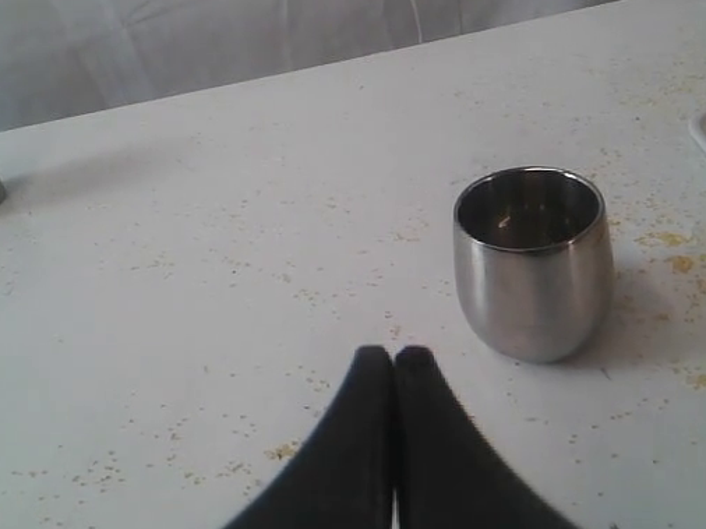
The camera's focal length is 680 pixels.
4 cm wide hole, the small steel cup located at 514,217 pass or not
no
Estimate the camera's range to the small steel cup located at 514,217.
34.2 cm
